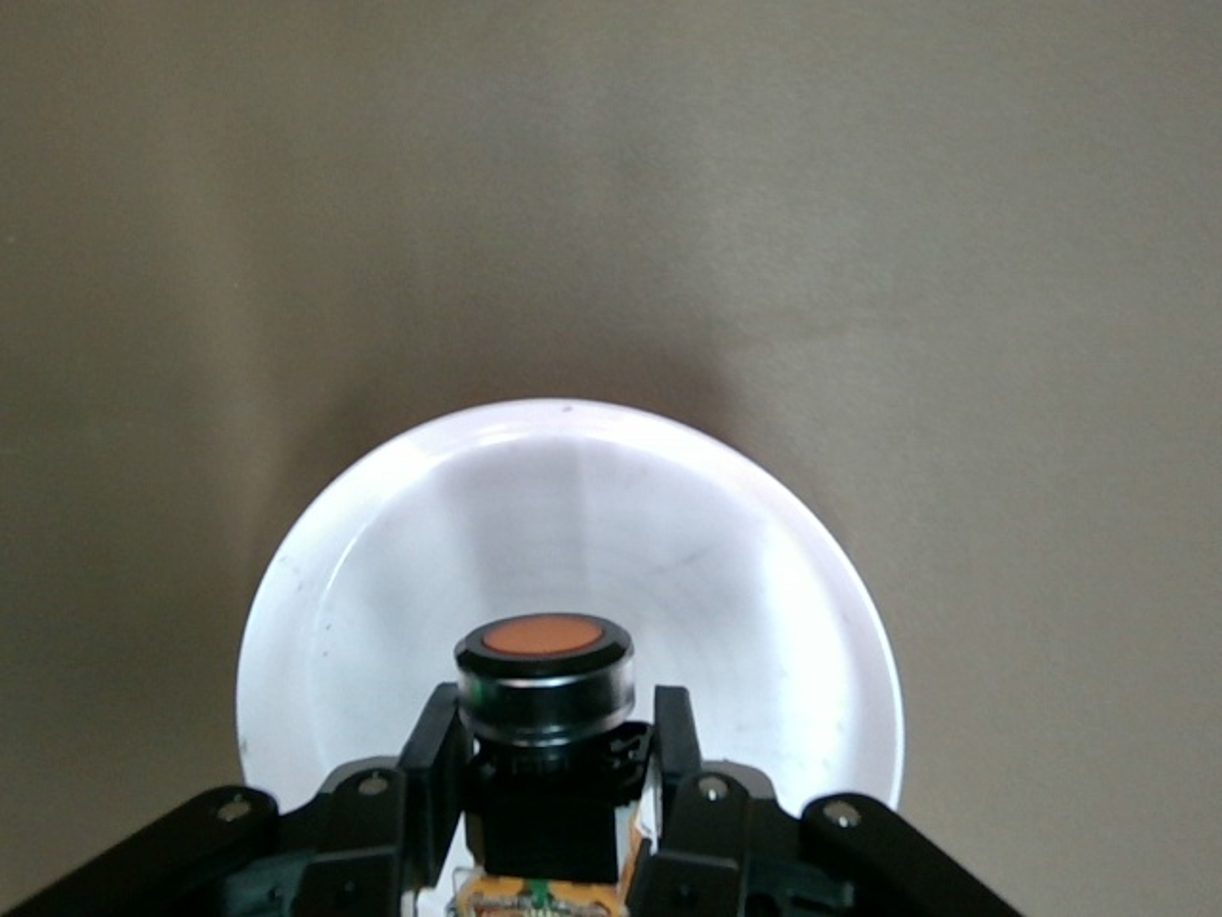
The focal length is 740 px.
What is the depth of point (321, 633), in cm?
22.3
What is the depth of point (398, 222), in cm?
21.1
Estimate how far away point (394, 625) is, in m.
0.222
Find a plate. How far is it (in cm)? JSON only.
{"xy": [545, 505], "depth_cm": 21.3}
